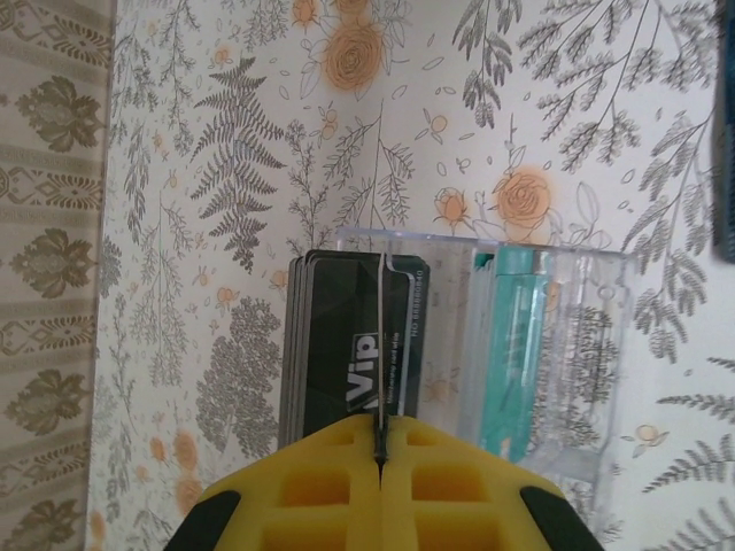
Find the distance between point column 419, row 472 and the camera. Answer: 7.0 cm.
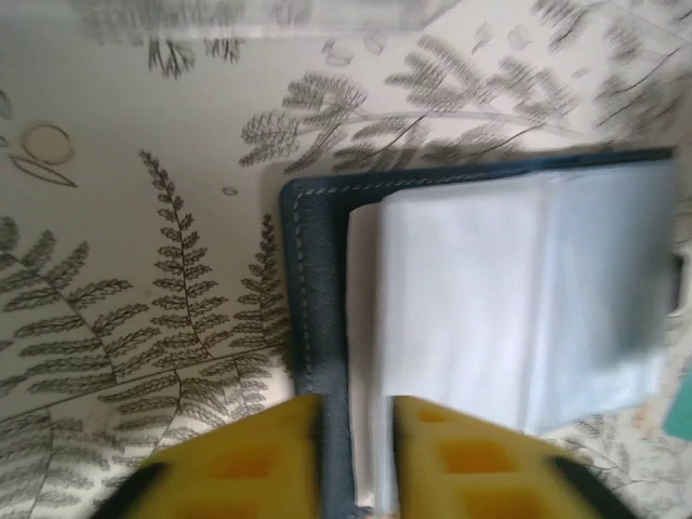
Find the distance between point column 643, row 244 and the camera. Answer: 15.5 cm.
